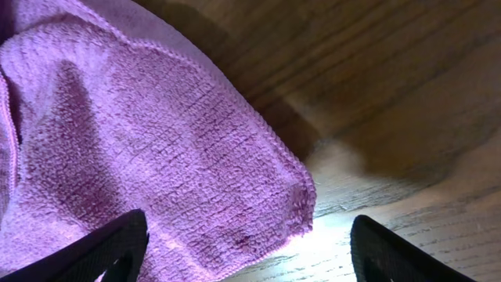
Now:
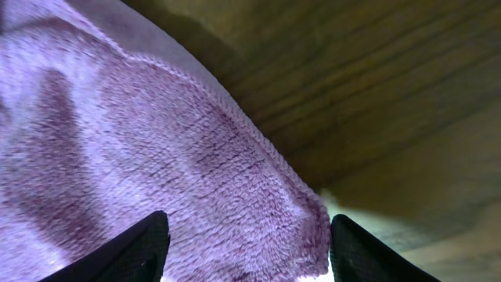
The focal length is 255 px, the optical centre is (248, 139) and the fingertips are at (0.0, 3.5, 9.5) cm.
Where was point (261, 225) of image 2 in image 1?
[258, 191]
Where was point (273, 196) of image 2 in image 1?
[266, 165]
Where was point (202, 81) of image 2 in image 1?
[198, 62]
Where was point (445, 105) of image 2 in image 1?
[418, 66]
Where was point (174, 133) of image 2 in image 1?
[178, 112]
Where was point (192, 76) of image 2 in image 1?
[189, 57]
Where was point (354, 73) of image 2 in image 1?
[336, 44]
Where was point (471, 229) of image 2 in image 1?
[448, 177]
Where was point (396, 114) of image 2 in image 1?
[376, 79]
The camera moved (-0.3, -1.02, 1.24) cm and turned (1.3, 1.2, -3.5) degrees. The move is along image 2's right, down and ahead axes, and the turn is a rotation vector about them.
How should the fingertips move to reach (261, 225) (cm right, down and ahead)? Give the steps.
In image 1: (258, 191)
Lens distortion: small
Corrected for the turn = (258, 191) rotated by (-1.3, -1.2, 3.5) degrees = (249, 197)
Parallax in y = 197 - 225 = -28 px
Pixels from centre = 197 - 139 = 58 px
Depth = (focal length · move down - pixels from centre · move ahead) / parallax = (255 · (-1.02) - 58 · 1.24) / (-28) = (-260.1 - 71.92) / (-28) = -332.02 / (-28) = 11.9 cm
Right of the camera = (x - centre x) · depth / focal length = (261 - 248) · 11.9 / 255 = 0.6 cm
Down from the camera = (y - centre y) · depth / focal length = (225 - 139) · 11.9 / 255 = 4.0 cm
From the fingertips = (right, down, depth) - fingertips = (0.6, 4.0, 11.9) - (0.0, 3.5, 9.5) = (0.6, 0.5, 2.4) cm
Between the fingers? no
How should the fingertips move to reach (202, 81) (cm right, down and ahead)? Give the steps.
In image 1: (198, 62)
Lens distortion: small
Corrected for the turn = (198, 62) rotated by (-1.3, -1.2, 3.5) degrees = (197, 65)
Parallax in y = 65 - 81 = -16 px
Pixels from centre = 65 - 139 = -74 px
Depth = (focal length · move down - pixels from centre · move ahead) / parallax = (255 · (-1.02) - (-74) · 1.24) / (-16) = (-260.1 - (-91.76)) / (-16) = -168.34 / (-16) = 10.5 cm
Right of the camera = (x - centre x) · depth / focal length = (202 - 248) · 10.5 / 255 = -1.9 cm
Down from the camera = (y - centre y) · depth / focal length = (81 - 139) · 10.5 / 255 = -2.4 cm
From the fingertips = (right, down, depth) - fingertips = (-1.9, -2.4, 10.5) - (0.0, 3.5, 9.5) = (-1.9, -5.9, 1.0) cm
Between the fingers? no
